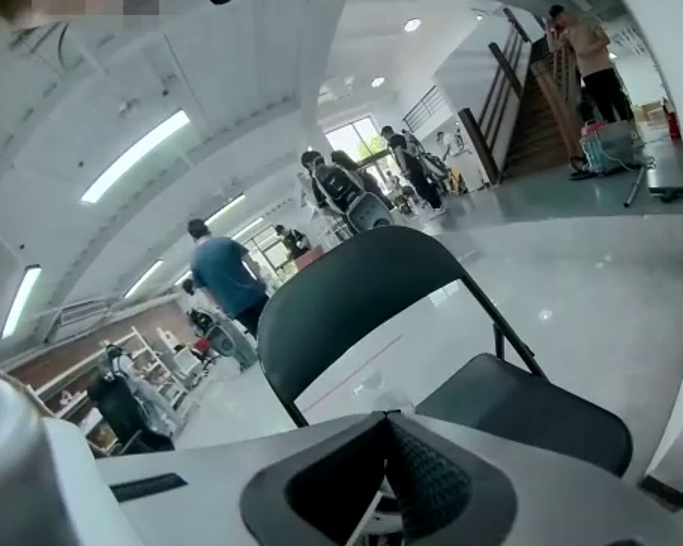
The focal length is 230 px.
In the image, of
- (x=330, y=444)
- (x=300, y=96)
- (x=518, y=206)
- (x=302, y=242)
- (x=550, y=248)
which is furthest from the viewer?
(x=302, y=242)

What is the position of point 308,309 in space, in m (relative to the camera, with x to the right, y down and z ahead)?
(-0.064, 0.069, 0.432)

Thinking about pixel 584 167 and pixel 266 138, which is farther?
pixel 266 138

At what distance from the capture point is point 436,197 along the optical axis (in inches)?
133.64

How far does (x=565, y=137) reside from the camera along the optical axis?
1.755 meters

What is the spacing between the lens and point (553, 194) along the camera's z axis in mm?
1406

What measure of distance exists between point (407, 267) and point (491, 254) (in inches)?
70.24

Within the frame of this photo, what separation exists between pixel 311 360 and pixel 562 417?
1.474 ft

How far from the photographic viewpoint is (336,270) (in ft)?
1.481

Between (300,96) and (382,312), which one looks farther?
(300,96)

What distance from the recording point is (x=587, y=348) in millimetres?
569

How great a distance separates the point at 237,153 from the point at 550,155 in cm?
454.8

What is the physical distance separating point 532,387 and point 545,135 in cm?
419.5

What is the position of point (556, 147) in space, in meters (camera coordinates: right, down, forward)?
(2.911, -1.933, 2.153)

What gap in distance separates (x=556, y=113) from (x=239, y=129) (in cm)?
403.8

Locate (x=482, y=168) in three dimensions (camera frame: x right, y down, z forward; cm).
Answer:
(226.1, -182.5, 317.6)

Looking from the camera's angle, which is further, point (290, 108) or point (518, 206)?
point (290, 108)

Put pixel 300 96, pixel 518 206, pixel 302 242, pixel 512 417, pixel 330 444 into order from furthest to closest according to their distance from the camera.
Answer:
pixel 302 242
pixel 300 96
pixel 518 206
pixel 512 417
pixel 330 444

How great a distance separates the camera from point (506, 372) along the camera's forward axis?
36.5cm

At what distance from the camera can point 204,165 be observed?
2.949m

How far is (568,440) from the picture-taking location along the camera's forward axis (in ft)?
0.566

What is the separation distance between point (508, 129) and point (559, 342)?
427.8 cm

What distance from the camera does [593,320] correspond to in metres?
0.635
